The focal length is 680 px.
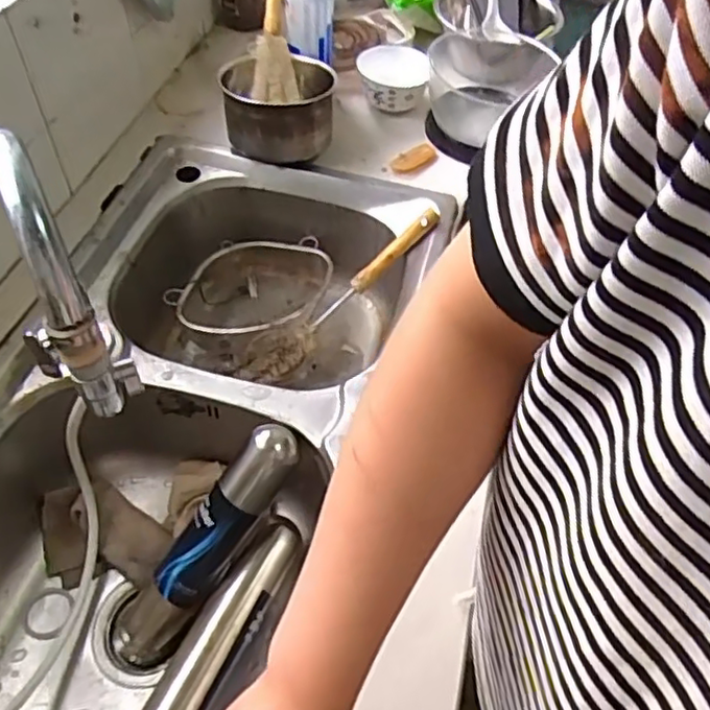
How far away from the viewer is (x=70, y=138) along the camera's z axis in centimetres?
79.1

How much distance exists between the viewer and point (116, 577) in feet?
2.446

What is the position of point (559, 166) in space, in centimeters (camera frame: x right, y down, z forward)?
(8.1, -7.5, 26.0)

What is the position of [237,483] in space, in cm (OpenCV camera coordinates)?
(-11.1, 12.1, 66.7)

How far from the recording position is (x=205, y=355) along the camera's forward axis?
0.884 m

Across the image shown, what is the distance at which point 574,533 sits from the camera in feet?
0.979

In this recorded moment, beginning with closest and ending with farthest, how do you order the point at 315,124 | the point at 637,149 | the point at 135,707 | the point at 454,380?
1. the point at 637,149
2. the point at 454,380
3. the point at 135,707
4. the point at 315,124

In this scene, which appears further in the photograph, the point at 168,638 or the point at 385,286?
the point at 385,286

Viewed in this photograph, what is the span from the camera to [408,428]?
0.337 metres

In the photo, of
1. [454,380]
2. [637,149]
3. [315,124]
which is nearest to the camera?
[637,149]

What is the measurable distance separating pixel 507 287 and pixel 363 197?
0.581 meters

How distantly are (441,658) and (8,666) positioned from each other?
42.6 cm

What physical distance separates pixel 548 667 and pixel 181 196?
70.9cm

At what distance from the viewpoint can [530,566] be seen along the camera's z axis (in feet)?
1.103

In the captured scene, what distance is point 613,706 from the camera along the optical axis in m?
0.300

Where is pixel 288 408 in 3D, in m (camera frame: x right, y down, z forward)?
(-0.065, 0.052, 0.687)

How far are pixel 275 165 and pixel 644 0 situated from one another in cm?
67.9

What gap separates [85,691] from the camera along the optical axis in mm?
687

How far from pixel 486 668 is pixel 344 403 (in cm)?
30.0

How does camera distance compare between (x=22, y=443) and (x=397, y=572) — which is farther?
(x=22, y=443)

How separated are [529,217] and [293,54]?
27.82 inches

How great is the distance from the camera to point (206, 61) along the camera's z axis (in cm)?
103.5

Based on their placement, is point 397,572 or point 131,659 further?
point 131,659
